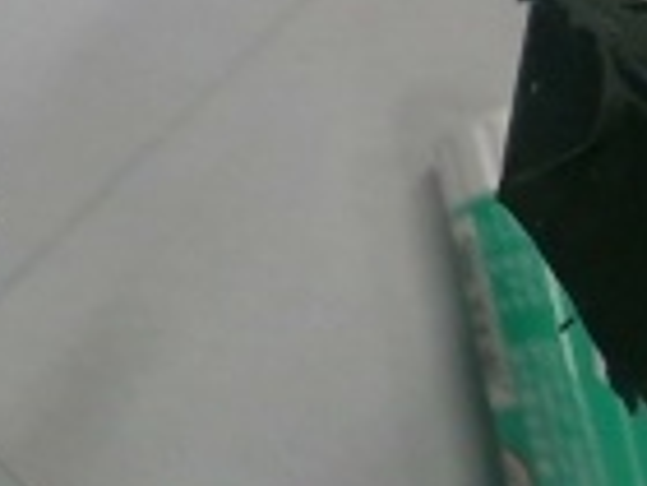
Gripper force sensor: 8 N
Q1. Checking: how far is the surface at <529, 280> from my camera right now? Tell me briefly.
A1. 171 mm.

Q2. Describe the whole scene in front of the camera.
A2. A pale grey, slightly blurry surface with a faint diagonal line fills most of the view. On the right lies a green item with a whitish end and indistinct pale markings, running off the bottom edge. A dark, nearly black shape with a ragged edge covers the upper right and hides part of the green item.

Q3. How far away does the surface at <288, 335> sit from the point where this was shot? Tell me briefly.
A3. It's roughly 181 mm from the lens.

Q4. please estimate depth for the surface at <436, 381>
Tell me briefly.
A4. I'd say 186 mm.

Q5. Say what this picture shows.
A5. It shows a blurry close-up of a green item with a whitish end on a pale grey surface, partly hidden by a dark shape on the right.

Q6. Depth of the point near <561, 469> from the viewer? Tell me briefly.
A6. It's 165 mm away.

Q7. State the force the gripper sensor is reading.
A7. The gripper force sensor reads 8 N.

